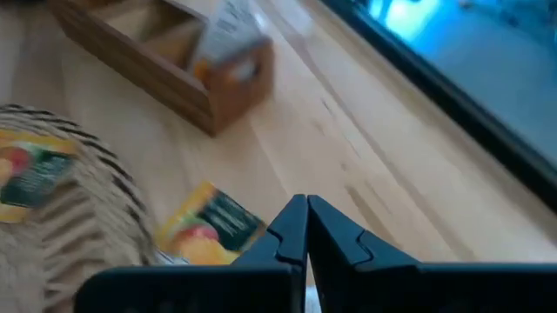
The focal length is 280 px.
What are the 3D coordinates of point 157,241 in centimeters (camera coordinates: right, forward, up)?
(-7.7, 17.4, -5.1)

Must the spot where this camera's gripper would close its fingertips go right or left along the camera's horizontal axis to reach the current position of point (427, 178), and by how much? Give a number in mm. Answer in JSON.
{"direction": "right", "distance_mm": 104}

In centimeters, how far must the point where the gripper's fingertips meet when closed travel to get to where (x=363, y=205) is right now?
10.5

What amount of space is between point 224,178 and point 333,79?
0.160 metres

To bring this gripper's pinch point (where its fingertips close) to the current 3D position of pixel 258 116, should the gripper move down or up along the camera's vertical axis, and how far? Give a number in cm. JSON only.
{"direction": "up", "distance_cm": 5.6}

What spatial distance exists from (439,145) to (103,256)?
0.264 meters

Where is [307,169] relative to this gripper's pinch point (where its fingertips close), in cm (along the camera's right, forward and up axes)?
(0.9, 10.9, 0.9)

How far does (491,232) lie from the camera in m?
0.197

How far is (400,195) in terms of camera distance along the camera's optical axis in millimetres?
210

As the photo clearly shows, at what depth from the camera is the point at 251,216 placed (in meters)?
0.189

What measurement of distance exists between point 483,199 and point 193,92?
0.232 meters

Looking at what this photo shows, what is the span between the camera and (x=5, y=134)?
0.213m

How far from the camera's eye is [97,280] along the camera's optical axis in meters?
0.035

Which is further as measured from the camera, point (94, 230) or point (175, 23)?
point (175, 23)

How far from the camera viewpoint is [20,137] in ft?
0.696

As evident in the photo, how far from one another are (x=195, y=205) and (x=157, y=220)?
0.025m

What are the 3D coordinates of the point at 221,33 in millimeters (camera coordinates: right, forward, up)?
(-50, 236, 104)

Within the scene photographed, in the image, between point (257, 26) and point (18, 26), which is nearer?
point (257, 26)

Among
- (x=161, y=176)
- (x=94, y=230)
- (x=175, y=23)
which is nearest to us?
(x=94, y=230)

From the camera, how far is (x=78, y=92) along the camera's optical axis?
251mm

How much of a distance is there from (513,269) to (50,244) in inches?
8.51

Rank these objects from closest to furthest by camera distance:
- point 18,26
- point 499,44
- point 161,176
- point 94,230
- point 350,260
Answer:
point 350,260, point 94,230, point 161,176, point 18,26, point 499,44

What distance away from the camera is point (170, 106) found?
0.804 ft

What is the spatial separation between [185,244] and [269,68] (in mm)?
156

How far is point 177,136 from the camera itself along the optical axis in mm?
228

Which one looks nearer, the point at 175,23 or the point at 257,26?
the point at 257,26

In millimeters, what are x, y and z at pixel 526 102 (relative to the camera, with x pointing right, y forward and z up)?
(1283, 1478, 295)
